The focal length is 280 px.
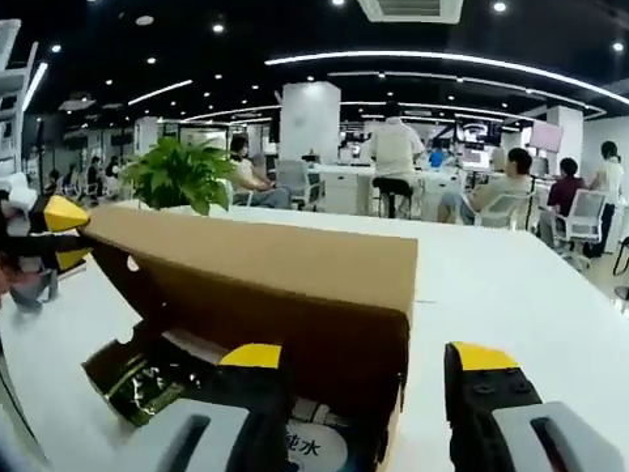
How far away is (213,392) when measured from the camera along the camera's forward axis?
73mm

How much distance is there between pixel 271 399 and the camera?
7.1 centimetres

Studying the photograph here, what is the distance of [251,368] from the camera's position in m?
0.088

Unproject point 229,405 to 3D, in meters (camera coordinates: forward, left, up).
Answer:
(0.066, 0.026, -0.049)

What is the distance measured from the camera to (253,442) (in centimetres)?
5.4

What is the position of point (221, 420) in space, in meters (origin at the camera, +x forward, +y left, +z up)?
(0.059, 0.027, -0.049)

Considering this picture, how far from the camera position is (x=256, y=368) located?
3.48 inches

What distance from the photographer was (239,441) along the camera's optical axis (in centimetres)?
5.2

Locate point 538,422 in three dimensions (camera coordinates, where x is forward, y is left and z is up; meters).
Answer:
(0.040, -0.053, -0.050)

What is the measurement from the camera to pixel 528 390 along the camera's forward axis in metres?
0.054

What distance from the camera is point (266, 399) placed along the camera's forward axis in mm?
71

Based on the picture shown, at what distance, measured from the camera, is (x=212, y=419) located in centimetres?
5.9
